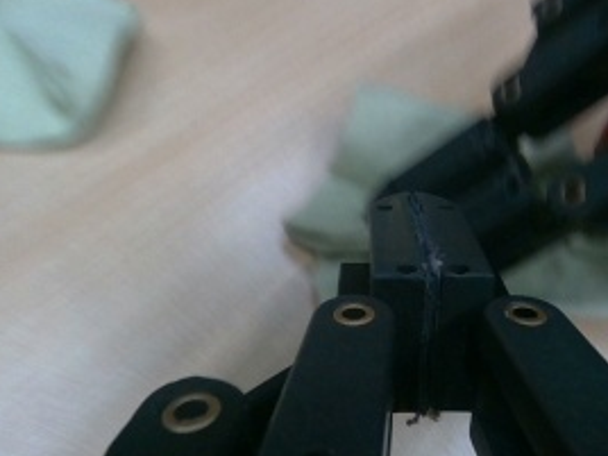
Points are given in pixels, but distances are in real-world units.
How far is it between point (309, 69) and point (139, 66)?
0.194ft

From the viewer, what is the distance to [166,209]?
0.145 m

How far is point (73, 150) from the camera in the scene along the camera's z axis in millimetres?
154

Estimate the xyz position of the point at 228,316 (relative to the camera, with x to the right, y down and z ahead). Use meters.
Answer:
(-0.019, 0.023, 0.129)

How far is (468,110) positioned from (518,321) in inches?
5.16

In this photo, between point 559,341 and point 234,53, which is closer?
point 559,341

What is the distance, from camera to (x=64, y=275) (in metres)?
0.132

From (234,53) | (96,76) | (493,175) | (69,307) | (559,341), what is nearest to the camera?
(559,341)

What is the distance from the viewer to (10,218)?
0.140 metres

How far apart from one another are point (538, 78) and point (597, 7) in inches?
0.77

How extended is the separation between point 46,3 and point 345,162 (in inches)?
4.50

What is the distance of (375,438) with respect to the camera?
0.164ft

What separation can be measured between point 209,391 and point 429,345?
0.108 feet

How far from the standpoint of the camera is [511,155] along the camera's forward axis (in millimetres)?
106

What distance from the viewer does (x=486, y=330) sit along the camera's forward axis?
0.065 m

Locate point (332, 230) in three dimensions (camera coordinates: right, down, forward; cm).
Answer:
(0.8, 0.1, 13.4)

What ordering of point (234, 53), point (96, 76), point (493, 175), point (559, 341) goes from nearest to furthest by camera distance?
point (559, 341) → point (493, 175) → point (96, 76) → point (234, 53)

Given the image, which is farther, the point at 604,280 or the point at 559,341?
the point at 604,280

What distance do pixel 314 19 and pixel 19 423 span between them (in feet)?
0.548

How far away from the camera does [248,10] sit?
200 millimetres

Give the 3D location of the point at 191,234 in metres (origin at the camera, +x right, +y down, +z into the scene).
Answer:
(-0.031, 0.002, 0.141)

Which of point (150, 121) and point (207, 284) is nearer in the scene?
point (207, 284)

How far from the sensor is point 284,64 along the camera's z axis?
0.184 m
